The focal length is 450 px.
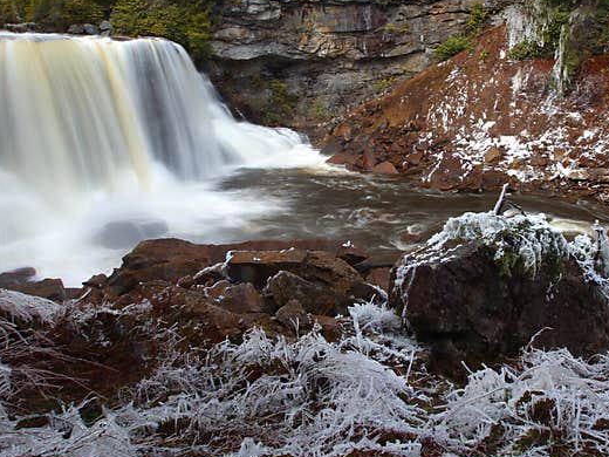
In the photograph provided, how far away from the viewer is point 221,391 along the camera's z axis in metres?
2.53

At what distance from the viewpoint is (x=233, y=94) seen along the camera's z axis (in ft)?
72.2

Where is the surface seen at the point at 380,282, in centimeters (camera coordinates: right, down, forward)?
(104, 73, 585)

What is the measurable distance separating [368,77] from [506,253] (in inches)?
783

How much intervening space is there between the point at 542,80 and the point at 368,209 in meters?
9.14

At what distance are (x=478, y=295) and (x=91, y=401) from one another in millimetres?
2703

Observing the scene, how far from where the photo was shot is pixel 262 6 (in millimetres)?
21120

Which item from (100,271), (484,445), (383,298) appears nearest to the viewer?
(484,445)

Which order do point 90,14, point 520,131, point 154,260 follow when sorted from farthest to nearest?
1. point 90,14
2. point 520,131
3. point 154,260

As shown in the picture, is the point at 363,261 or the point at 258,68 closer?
the point at 363,261

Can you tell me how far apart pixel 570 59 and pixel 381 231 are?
10280mm

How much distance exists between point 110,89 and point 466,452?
16289 mm

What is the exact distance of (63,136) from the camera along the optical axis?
13942 millimetres

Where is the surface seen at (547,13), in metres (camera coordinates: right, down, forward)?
(8.99, -7.91, 15.59)

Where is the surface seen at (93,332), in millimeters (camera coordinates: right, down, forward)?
(-1396, 706, 3229)

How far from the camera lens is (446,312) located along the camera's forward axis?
132 inches

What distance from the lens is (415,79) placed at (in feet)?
65.3

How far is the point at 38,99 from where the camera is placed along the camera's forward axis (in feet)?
45.7

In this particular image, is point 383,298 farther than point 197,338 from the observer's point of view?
Yes

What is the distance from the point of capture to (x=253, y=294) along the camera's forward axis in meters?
4.45

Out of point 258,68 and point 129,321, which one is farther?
point 258,68

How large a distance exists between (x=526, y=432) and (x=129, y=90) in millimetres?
16785

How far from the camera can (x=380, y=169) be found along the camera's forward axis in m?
16.0
